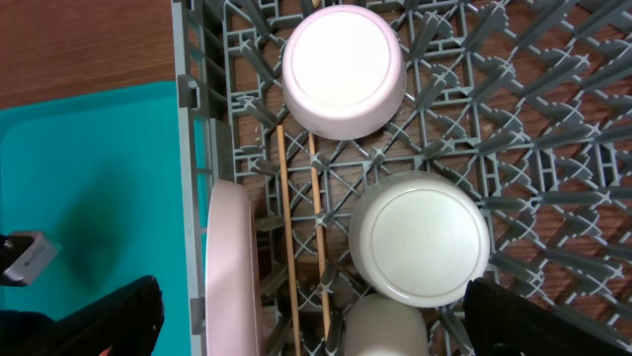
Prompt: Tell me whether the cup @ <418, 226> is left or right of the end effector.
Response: Right.

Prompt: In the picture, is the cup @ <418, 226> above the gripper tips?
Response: Yes.

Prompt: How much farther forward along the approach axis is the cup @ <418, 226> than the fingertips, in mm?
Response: 134 millimeters more.

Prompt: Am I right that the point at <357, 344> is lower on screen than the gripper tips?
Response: Yes.

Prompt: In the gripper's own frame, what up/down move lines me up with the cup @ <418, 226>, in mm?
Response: Move 64 millimeters down.

